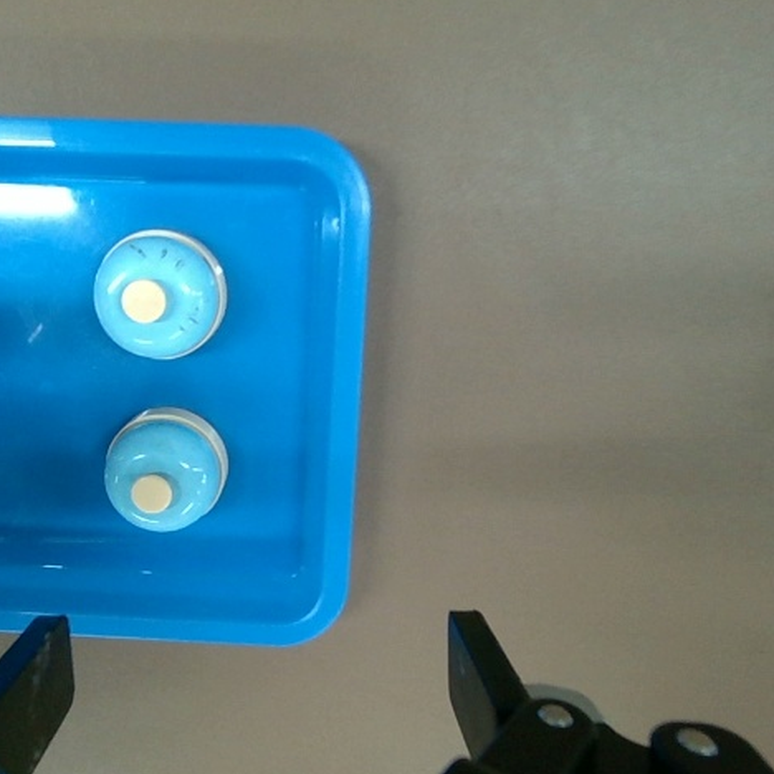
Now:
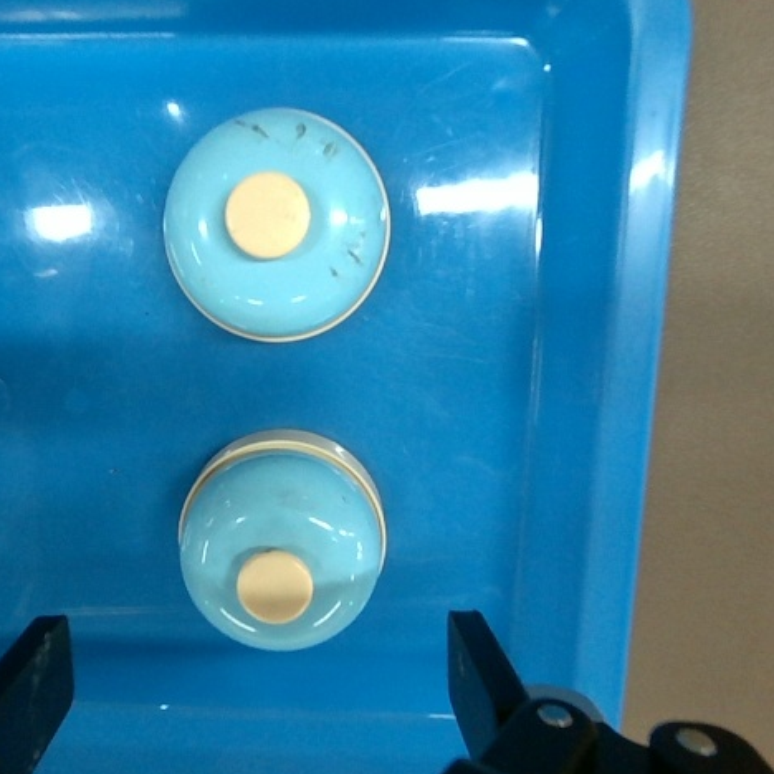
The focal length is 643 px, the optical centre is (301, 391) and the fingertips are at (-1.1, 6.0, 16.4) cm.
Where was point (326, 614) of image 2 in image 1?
[185, 509]
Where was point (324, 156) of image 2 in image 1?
[176, 267]
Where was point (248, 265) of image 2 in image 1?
[136, 325]
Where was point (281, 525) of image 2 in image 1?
[156, 461]
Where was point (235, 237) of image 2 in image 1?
[127, 312]
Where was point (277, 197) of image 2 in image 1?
[148, 292]
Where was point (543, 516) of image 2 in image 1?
[310, 458]
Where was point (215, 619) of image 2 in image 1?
[124, 513]
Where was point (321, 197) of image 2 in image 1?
[173, 290]
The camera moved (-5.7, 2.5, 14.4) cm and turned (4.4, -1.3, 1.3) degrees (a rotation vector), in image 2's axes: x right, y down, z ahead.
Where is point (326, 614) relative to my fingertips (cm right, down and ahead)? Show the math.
In image 1: (185, 509)
Lens distortion: small
Without the rotation = (185, 509) rotated by (-4.4, 1.3, -1.3) degrees = (201, 563)
Shift in x = 201 − 326 = -125 px
Pixels from centre = 201 − 301 = -100 px
Depth = (focal length × move right − pixels from centre × move ahead) / shift = (643 × (-5.7) − (-100) × 14.4) / (-125) = (-3665.1 − (-1440)) / (-125) = -2225.1 / (-125) = 17.8 cm
Right of the camera = (x − centre x) × depth / focal length = (326 − 301) × 17.8 / 643 = 0.7 cm
Down from the camera = (y − centre y) × depth / focal length = (614 − 391) × 17.8 / 643 = 6.2 cm
From the fingertips = (right, down, depth) − fingertips = (0.7, 6.2, 17.8) − (-1.1, 6.0, 16.4) = (1.8, 0.2, 1.4) cm
Between the fingers? maybe
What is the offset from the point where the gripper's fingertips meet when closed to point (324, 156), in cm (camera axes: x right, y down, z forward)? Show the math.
In image 1: (176, 267)
Lens distortion: small
Without the rotation = (176, 267) rotated by (-4.4, 1.3, -1.3) degrees = (190, 321)
Shift in y = 321 − 156 = 165 px
Pixels from centre = 321 − 391 = -70 px
Depth = (focal length × move down − pixels from centre × move ahead) / shift = (643 × 2.5 − (-70) × 14.4) / 165 = (1607.5 − (-1008)) / 165 = 2615.5 / 165 = 15.9 cm
Right of the camera = (x − centre x) × depth / focal length = (324 − 301) × 15.9 / 643 = 0.6 cm
Down from the camera = (y − centre y) × depth / focal length = (156 − 391) × 15.9 / 643 = -5.8 cm
From the fingertips = (right, down, depth) − fingertips = (0.6, -5.8, 15.9) − (-1.1, 6.0, 16.4) = (1.7, -11.8, -0.5) cm
Between the fingers? no
